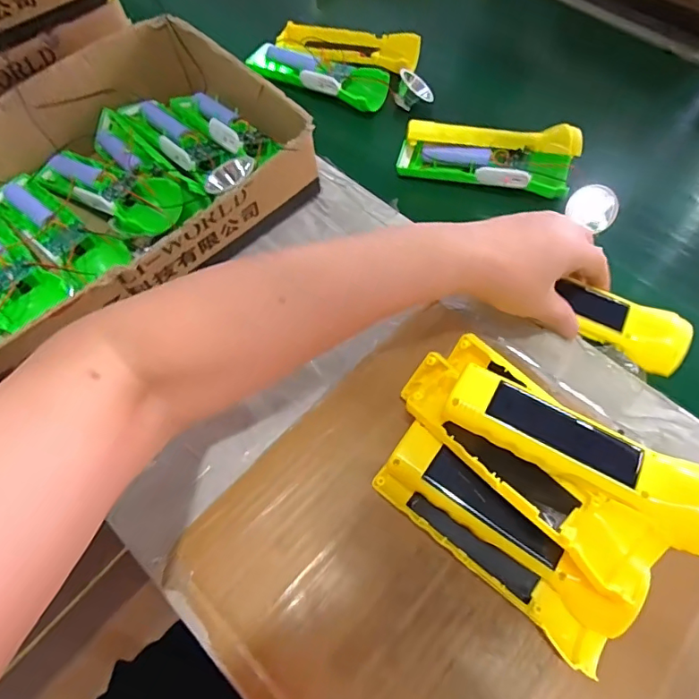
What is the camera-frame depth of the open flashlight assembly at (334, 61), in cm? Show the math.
Opposite edges: (250, 55), (413, 71)
True span across the view ≈ 18.3 cm
Apparent span = √((413 - 250)² + (71 - 55)²) = 164 px
Focal length ≈ 500 px
Depth = focal length · true span / apparent span = 500 · 18.3 / 164 = 55.8 cm
